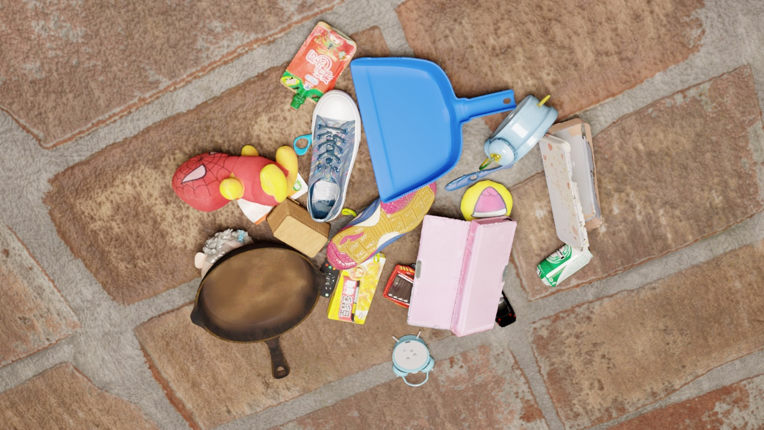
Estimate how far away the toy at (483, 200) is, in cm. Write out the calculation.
Edges: (461, 200), (513, 200)
True size ≈ 9.6 cm
Size in the image = 513 - 461 = 52 px
Focal length ≈ 550 px
Distance from the camera = focal length * true size / size in the image = 550 * 9.6 / 52 = 101.5 cm
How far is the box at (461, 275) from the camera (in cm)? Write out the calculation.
Edges: (479, 219), (458, 336)
True size ≈ 21.6 cm
Size in the image = sqrt((479 - 458)^2 + (336 - 219)^2) = 119 px
Distance from the camera = focal length * true size / size in the image = 550 * 21.6 / 119 = 99.8 cm
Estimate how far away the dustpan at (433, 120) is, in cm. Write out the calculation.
Edges: (357, 106), (516, 106)
True size ≈ 26.8 cm
Size in the image = 516 - 357 = 159 px
Distance from the camera = focal length * true size / size in the image = 550 * 26.8 / 159 = 92.7 cm
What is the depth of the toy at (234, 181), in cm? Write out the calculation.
Edges: (171, 182), (297, 173)
True size ≈ 21.5 cm
Size in the image = sqrt((297 - 171)^2 + (182 - 173)^2) = 126 px
Distance from the camera = focal length * true size / size in the image = 550 * 21.5 / 126 = 93.8 cm
